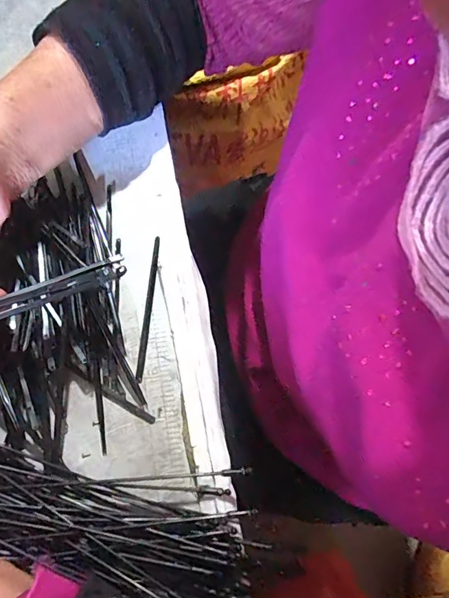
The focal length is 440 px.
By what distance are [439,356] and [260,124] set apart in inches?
20.50

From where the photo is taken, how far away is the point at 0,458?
0.23 metres

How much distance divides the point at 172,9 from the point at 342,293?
0.684 feet

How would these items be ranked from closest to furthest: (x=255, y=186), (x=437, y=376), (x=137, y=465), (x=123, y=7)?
(x=437, y=376) < (x=137, y=465) < (x=123, y=7) < (x=255, y=186)

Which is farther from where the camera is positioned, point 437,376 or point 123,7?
point 123,7

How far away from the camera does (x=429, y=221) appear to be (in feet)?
0.73

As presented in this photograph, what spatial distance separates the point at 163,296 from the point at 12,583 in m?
0.18

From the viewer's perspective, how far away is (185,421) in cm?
26.3

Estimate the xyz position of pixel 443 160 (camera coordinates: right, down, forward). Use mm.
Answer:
(89, -57, 215)

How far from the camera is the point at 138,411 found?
0.860ft

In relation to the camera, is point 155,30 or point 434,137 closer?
point 434,137

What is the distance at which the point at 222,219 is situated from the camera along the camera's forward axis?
0.48m

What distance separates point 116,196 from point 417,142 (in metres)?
0.18

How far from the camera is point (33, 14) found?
1.181 ft

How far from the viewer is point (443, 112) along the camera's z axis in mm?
209

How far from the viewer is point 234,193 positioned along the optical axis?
491mm

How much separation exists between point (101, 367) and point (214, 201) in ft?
0.91

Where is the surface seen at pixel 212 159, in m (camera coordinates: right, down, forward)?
(-0.028, -0.198, 0.663)

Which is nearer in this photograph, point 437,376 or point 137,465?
point 437,376

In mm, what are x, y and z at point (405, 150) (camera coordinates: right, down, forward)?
(77, -65, 223)

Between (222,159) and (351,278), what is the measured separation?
1.515ft

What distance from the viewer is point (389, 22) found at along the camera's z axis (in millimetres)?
220

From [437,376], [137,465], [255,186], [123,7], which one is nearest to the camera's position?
[437,376]
